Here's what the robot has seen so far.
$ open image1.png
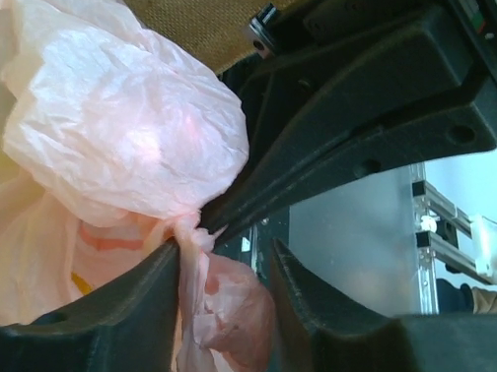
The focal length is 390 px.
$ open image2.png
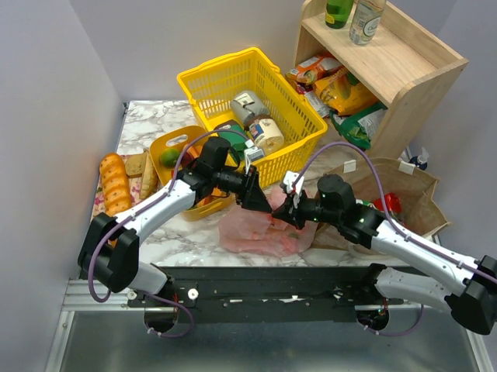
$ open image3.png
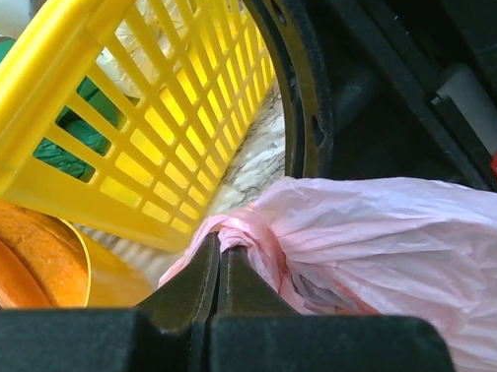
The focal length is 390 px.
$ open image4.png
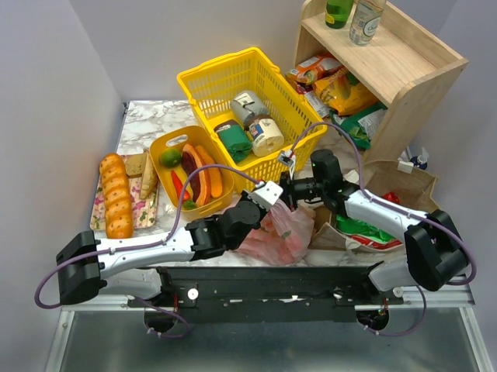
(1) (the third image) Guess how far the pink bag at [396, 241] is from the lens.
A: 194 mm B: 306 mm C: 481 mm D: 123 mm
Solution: D: 123 mm
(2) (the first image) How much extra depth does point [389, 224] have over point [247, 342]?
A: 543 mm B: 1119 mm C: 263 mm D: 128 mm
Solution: A: 543 mm
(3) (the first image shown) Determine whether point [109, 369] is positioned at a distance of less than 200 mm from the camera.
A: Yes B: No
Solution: A: Yes
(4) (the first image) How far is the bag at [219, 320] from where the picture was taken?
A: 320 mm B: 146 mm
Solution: B: 146 mm
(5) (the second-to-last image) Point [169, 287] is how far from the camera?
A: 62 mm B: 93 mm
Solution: B: 93 mm
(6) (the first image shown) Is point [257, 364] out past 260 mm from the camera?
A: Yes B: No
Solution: B: No
